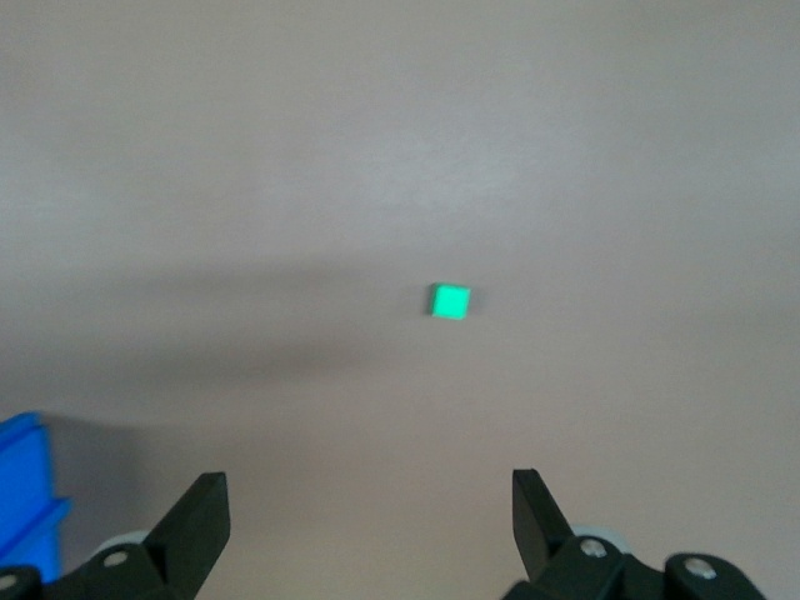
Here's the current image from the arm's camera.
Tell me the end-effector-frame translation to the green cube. 67 millimeters to the right, 16 millimeters up, 407 millimeters forward
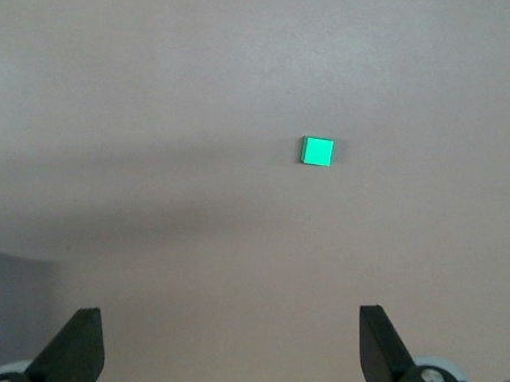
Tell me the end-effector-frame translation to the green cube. 92 millimeters to the right, 18 millimeters up, 438 millimeters forward
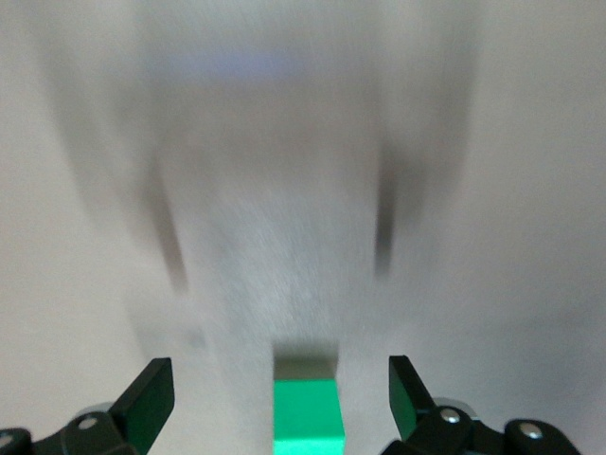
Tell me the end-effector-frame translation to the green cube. 12 millimeters to the right, 42 millimeters down, 18 millimeters forward
